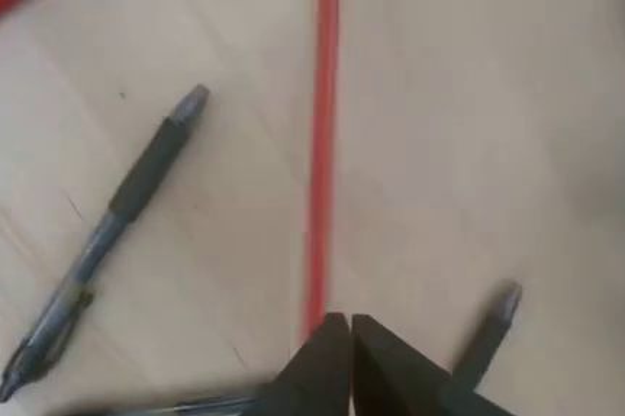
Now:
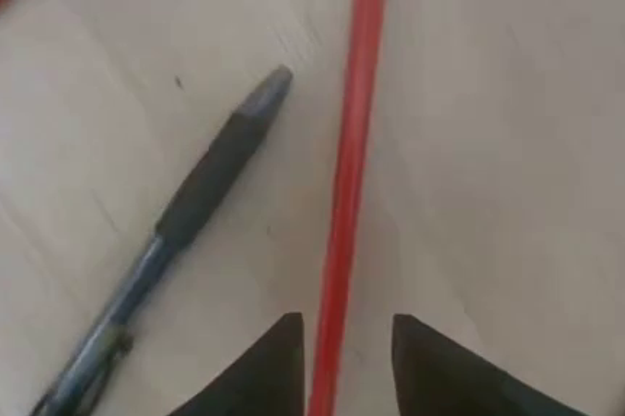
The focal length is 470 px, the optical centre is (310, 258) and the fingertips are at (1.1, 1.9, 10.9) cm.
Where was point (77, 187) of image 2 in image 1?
[43, 176]
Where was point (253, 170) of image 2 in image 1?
[182, 161]
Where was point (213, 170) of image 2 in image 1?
[152, 162]
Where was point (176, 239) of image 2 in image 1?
[125, 214]
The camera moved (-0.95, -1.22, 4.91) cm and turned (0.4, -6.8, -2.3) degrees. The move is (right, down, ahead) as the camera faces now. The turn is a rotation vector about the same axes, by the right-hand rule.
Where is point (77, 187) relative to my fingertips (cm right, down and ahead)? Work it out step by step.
In image 1: (43, 176)
Lens distortion: small
Corrected for the turn = (43, 176) rotated by (-0.4, 6.8, 2.3) degrees = (116, 175)
Disparity in x = 116 - 77 = 39 px
Pixels from centre = 116 - 310 = -194 px
Depth = (focal length × move right - pixels from centre × move ahead) / disparity = (470 × (-0.95) - (-194) × 4.91) / 39 = (-446.5 - (-952.54)) / 39 = 506.04 / 39 = 13.0 cm
Right of the camera = (x - centre x) × depth / focal length = (77 - 310) × 13.0 / 470 = -6.4 cm
Down from the camera = (y - centre y) × depth / focal length = (187 - 258) × 13.0 / 470 = -2.0 cm
Offset = (right, down, depth) - fingertips = (-6.4, -2.0, 13.0) - (1.1, 1.9, 10.9) = (-7.5, -3.9, 2.1) cm
Between the fingers? no
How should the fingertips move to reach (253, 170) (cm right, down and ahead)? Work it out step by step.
In image 1: (182, 161)
Lens distortion: small
Corrected for the turn = (182, 161) rotated by (-0.4, 6.8, 2.3) degrees = (244, 163)
Disparity in x = 244 - 253 = -9 px, too small to triangulate
Depth ≈ 13.4 cm
Right of the camera = (x - centre x) × depth / focal length = (253 - 310) × 13.4 / 470 = -1.6 cm
Down from the camera = (y - centre y) × depth / focal length = (170 - 258) × 13.4 / 470 = -2.5 cm
Offset = (right, down, depth) - fingertips = (-1.6, -2.5, 13.4) - (1.1, 1.9, 10.9) = (-2.7, -4.4, 2.5) cm
Between the fingers? no
